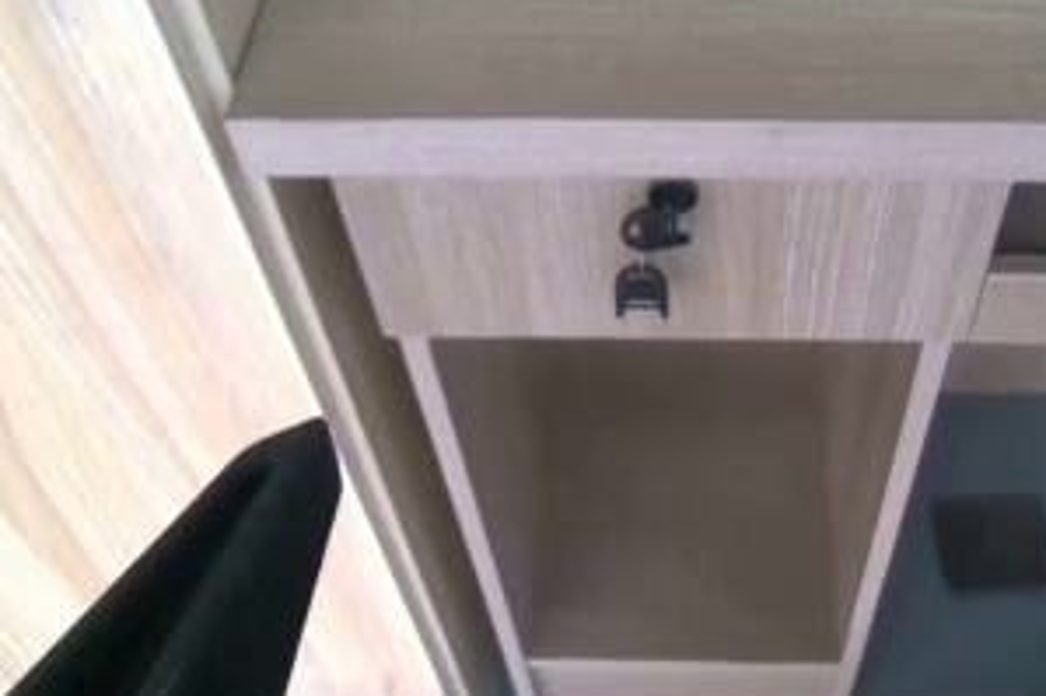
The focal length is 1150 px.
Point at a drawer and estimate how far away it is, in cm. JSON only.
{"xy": [823, 257], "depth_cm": 51.9}
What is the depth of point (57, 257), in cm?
50.2
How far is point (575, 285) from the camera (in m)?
0.531
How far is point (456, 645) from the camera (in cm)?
86.1
